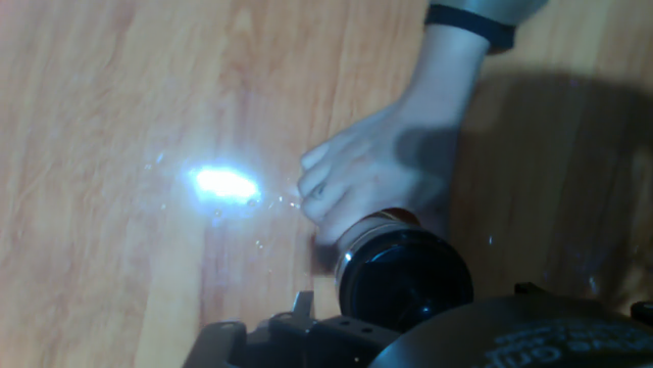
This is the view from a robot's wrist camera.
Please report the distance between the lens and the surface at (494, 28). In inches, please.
The camera is 11.1 in from the surface at (494, 28).
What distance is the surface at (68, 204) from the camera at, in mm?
It's about 319 mm away.
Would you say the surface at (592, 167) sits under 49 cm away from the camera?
Yes.
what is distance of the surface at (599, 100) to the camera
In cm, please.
Close to 34.2 cm.
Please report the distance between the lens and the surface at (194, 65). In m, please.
0.322 m.
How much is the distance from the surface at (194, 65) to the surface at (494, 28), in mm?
Somewhere around 199 mm.
